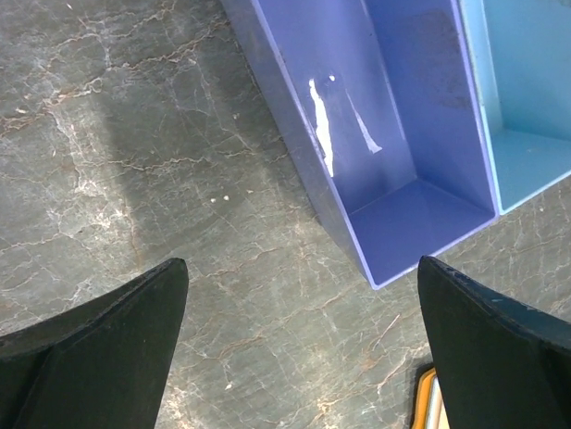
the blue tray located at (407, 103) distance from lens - 219 millimetres
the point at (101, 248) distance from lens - 216 millimetres
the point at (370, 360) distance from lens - 301 millimetres
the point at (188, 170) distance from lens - 215 millimetres
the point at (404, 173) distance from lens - 248 millimetres
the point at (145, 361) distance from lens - 111 millimetres
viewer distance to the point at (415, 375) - 323 millimetres
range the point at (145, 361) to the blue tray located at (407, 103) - 182 millimetres
